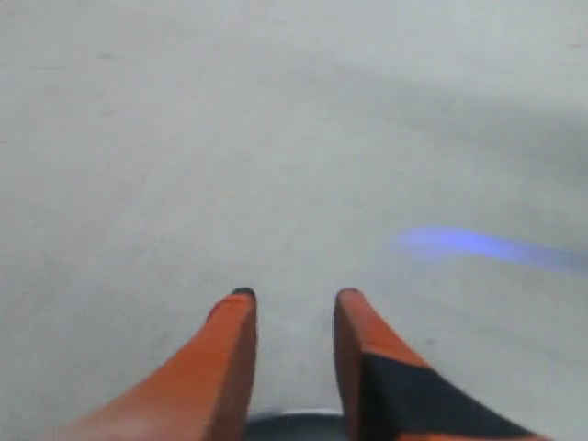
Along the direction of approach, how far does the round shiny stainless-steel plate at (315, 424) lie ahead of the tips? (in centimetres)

8.4cm

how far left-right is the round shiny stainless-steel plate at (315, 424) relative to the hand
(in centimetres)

1.0cm to the right

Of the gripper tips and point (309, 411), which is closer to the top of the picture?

the gripper tips

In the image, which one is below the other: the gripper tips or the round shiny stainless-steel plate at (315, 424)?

the round shiny stainless-steel plate at (315, 424)

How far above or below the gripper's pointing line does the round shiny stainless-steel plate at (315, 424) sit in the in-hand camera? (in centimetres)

12.5cm down

